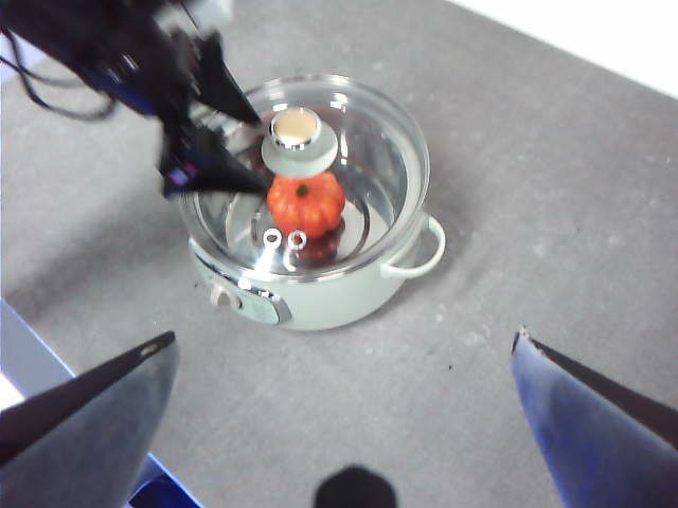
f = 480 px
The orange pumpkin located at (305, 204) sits 47.6 centimeters from the camera.
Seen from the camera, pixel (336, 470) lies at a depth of 45.4 centimeters.
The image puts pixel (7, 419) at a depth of 8.1 centimeters.
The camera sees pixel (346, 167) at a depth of 55.8 centimeters.
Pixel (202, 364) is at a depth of 50.6 centimeters.
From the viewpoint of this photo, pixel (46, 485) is 7.5 centimeters away.
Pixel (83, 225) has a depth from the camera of 59.3 centimeters.
